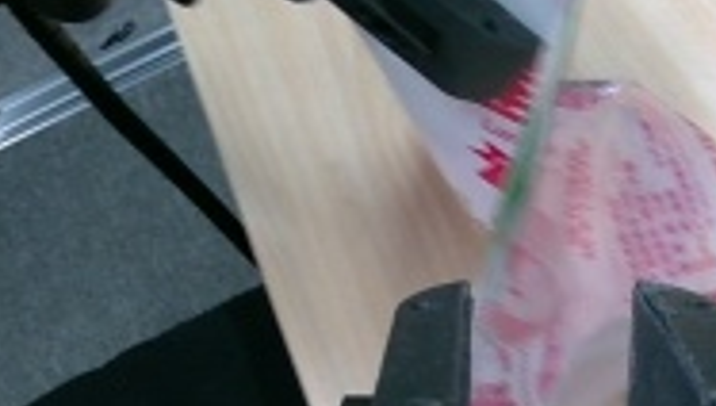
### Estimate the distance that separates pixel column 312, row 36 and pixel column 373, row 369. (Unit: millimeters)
152

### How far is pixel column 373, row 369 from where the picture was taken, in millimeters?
270

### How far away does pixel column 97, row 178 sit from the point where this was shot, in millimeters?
1267

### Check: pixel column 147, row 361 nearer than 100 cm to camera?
Yes

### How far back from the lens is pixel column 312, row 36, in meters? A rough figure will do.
0.36

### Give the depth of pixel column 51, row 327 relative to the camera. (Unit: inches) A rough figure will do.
46

